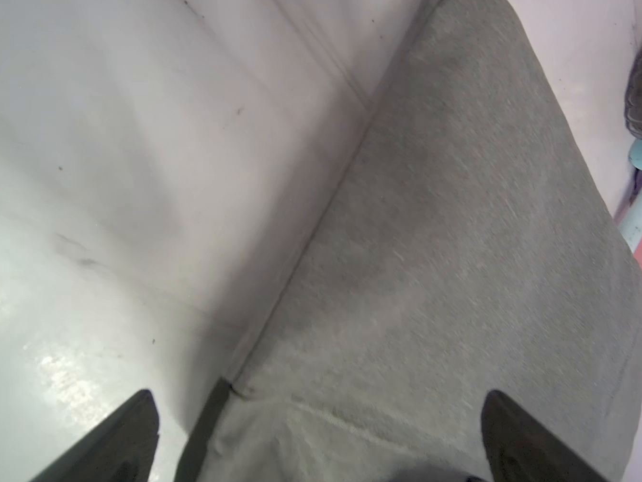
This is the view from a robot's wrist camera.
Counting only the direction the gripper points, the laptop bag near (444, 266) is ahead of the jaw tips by 7.4 cm.
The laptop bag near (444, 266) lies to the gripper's right.
